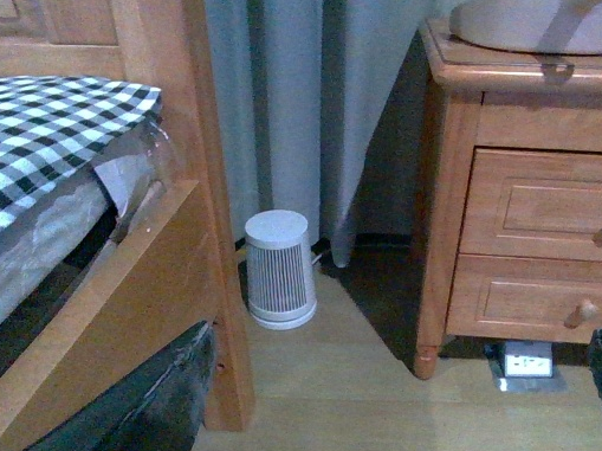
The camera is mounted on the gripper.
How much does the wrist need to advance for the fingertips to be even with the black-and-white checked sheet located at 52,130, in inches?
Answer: About 9 inches.
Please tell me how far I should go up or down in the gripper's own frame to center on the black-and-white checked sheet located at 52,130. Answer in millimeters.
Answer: Down by 20 millimeters.
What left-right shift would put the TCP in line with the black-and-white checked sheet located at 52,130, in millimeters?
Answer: Left by 209 millimeters.
